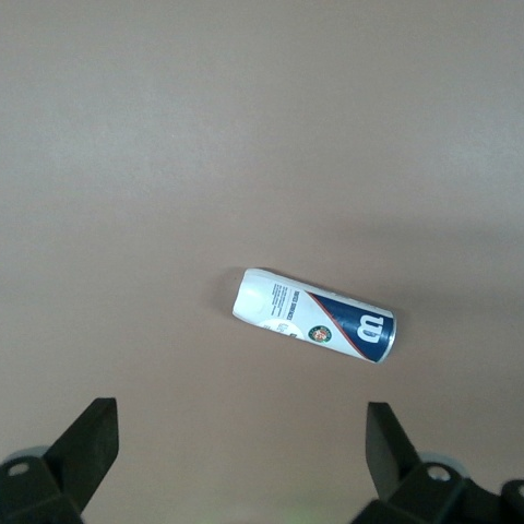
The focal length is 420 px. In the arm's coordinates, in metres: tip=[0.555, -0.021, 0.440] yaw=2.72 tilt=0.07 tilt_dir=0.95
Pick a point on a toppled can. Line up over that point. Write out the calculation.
Toppled can: at (314, 316)
Going straight down, the gripper lands at: (265, 261)
Error right in the picture ~ 0.063 m
Error up in the picture ~ -0.062 m
Picture right, in the arm's axes = (cos(yaw), sin(yaw)) = (cos(2.72), sin(2.72)) = (-0.912, 0.409)
Picture up, in the arm's axes = (-sin(yaw), cos(yaw)) = (-0.409, -0.912)
Move = error right * picture right + error up * picture up = 0.063 * (-0.912, 0.409) + (-0.062) * (-0.409, -0.912) = (-0.032, 0.082) m
New position = tip + move = (0.555, -0.021) + (-0.032, 0.082) = (0.523, 0.061) m
Distance to move = sqrt((-0.032)**2 + 0.082**2) = 0.088 m
Lined up before the move (within 0.02 m)? 0.088 >= 0.02, so no
